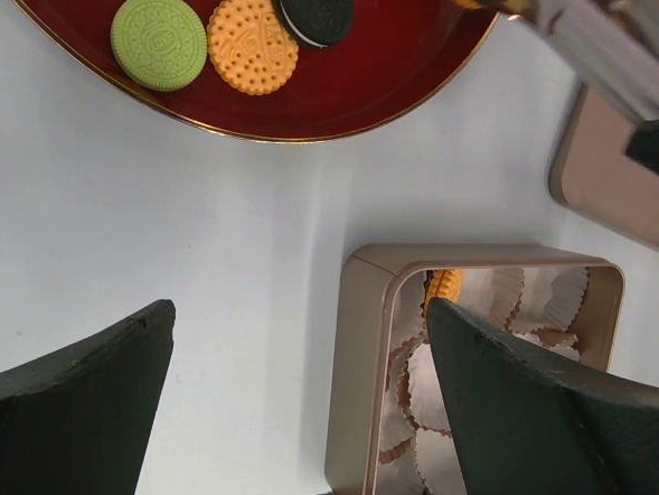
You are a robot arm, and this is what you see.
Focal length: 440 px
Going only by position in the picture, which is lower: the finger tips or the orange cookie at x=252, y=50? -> the finger tips
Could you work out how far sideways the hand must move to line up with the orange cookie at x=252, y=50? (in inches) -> 0.9 to the left
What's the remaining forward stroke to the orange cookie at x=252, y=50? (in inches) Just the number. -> 5.5
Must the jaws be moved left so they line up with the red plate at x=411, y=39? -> no
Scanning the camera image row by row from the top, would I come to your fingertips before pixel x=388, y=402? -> yes
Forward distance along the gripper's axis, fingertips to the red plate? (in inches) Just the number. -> 7.2
